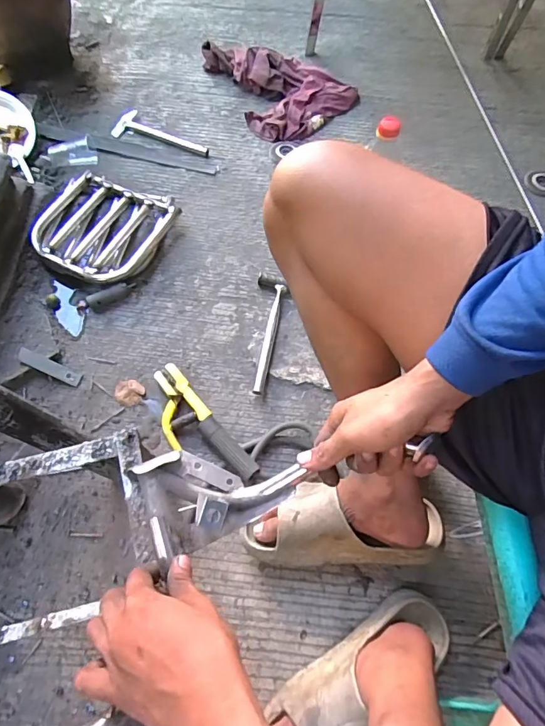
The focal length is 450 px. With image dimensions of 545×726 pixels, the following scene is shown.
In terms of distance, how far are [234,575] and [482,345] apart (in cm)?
52.1

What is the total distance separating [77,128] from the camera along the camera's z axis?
1.031 m

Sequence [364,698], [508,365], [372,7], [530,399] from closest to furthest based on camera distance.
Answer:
[508,365] < [530,399] < [364,698] < [372,7]

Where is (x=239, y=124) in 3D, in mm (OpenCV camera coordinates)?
(-84, -603, 1088)

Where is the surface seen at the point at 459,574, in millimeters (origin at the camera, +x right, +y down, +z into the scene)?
(283, 323, 729)

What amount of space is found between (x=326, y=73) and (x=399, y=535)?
1099mm

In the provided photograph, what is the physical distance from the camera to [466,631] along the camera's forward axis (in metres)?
0.697

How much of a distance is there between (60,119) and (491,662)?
4.572 ft

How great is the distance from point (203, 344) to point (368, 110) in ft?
2.512

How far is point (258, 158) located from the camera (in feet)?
3.423

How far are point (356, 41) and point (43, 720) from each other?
63.90 inches

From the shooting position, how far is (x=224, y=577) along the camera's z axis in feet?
2.266

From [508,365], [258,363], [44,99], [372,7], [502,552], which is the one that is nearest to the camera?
[508,365]

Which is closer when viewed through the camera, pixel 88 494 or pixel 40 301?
pixel 88 494

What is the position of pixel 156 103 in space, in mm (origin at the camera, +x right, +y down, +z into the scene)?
(-303, -676, 1103)

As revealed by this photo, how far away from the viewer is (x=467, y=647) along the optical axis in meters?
0.688

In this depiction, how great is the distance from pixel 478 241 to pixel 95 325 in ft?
2.224

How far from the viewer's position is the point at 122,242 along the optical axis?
2.921 feet

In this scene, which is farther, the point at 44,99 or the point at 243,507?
the point at 44,99

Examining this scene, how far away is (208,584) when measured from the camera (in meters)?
0.686

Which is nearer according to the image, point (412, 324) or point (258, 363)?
point (412, 324)

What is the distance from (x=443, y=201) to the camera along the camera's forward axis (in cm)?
43.3

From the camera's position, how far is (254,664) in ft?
2.157
